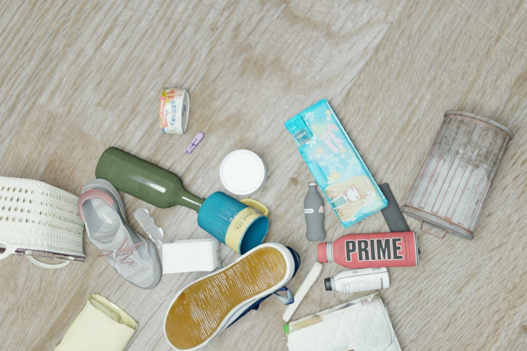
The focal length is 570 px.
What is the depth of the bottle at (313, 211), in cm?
106.7
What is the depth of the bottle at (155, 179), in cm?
107.5
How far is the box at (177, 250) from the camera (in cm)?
105.2
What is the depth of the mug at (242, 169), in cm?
104.5
